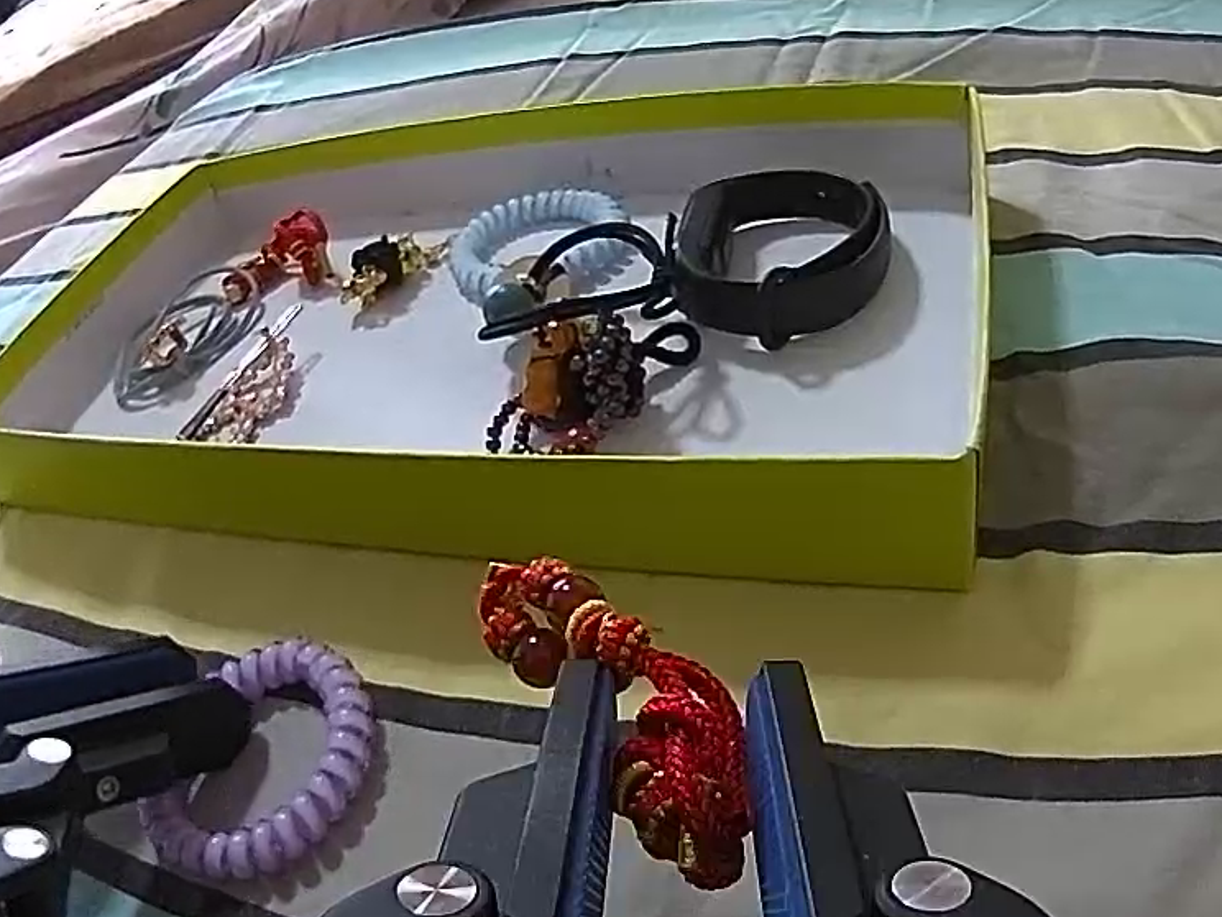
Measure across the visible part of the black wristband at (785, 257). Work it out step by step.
Actual size ~ 5.3 cm
Endpoints: (672, 274), (890, 243)
Size in the image = sqrt((890 - 672)**2 + (274 - 243)**2) = 220 px
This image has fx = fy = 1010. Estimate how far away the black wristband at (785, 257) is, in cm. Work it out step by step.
Depth = focal length * actual size / size in the image = 1010 * 5.3 / 220 = 24.3 cm
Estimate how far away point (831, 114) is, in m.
0.275
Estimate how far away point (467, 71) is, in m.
0.433
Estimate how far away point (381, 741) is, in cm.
17.9
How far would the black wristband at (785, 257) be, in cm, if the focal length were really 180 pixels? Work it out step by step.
Depth = focal length * actual size / size in the image = 180 * 5.3 / 220 = 4.3 cm
